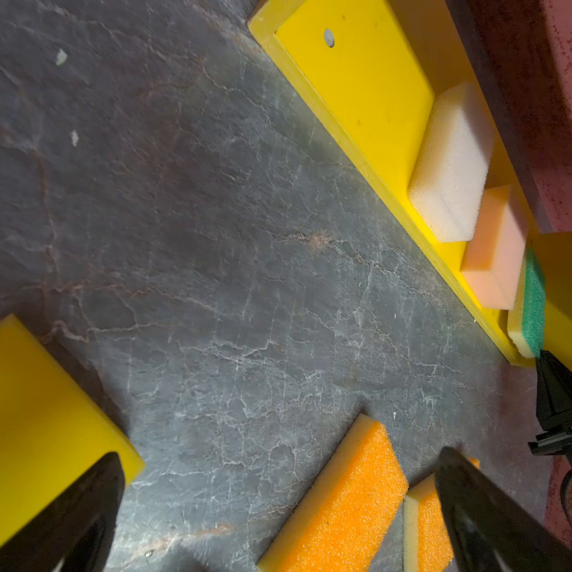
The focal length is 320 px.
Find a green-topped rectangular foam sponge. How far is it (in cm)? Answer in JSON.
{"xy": [526, 314], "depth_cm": 38.5}
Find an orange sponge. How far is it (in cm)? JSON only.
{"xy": [335, 529], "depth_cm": 20.3}
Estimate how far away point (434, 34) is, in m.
0.287
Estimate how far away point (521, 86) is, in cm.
43.5
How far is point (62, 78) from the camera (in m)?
0.129
